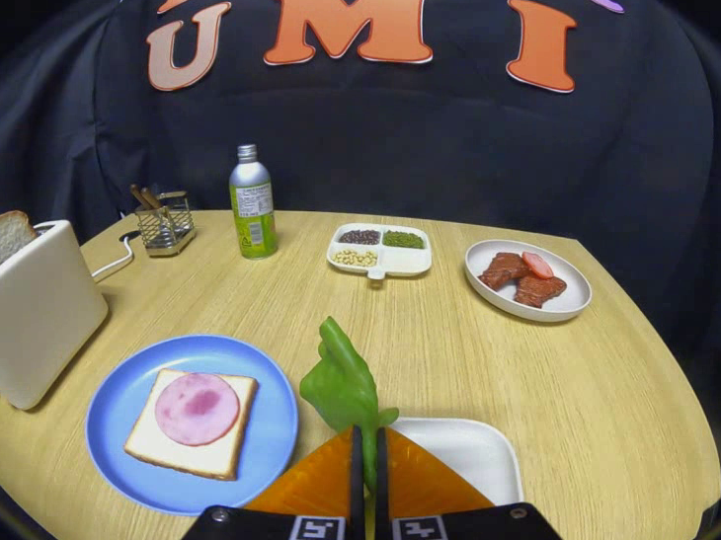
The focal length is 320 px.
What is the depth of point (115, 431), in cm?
19.9
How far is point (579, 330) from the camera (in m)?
0.376
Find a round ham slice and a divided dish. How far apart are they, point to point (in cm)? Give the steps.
Round ham slice: at (197, 409), depth ~ 22.7 cm
Divided dish: at (382, 250), depth ~ 49.6 cm
Gap in the image plane ~ 25.2 cm
Depth gap = 49.6 - 22.7 = 26.9 cm
Total distance = sqrt(gap in the image plane**2 + depth gap**2) = sqrt(25.2**2 + 26.9**2) = 36.9 cm
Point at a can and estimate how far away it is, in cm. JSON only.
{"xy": [252, 203], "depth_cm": 43.2}
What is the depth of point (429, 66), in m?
0.481
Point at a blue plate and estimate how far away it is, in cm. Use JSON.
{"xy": [125, 425], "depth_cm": 20.8}
